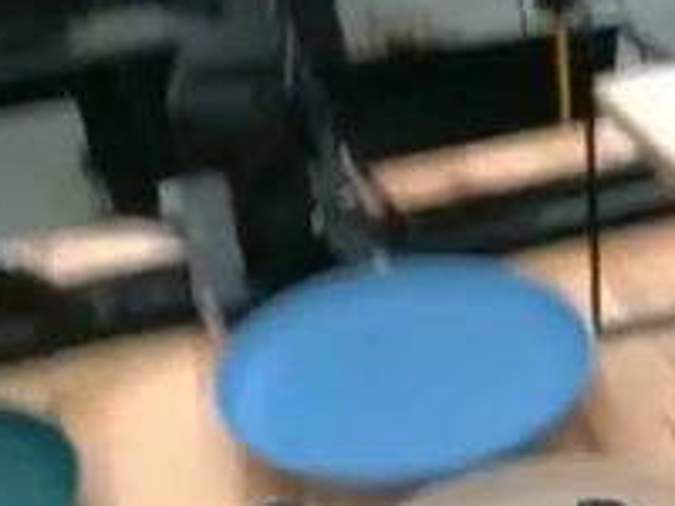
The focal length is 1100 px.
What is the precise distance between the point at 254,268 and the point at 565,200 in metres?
0.210

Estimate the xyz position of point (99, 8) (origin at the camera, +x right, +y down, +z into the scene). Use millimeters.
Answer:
(-89, -91, 423)

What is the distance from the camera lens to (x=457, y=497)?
0.504 meters

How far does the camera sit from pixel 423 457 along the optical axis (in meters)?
0.516

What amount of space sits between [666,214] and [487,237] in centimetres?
12.1

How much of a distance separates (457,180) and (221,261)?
18.8 centimetres

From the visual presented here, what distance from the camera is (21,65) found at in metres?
1.064

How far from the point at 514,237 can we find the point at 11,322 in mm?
321

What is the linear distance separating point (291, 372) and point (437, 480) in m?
0.111

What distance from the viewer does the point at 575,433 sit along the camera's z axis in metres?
0.536

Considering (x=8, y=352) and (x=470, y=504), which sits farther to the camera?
(x=8, y=352)

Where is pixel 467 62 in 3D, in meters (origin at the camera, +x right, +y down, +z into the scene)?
(0.166, -0.239, 1.420)

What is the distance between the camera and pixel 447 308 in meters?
0.614

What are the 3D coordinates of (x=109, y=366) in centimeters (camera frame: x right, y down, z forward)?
(-13.6, 6.9, 65.6)

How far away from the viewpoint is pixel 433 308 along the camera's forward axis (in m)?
0.617

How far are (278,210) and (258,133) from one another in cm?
5.3

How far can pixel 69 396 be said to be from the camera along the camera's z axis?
633mm

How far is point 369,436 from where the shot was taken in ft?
1.757

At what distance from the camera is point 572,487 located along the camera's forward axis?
500 mm
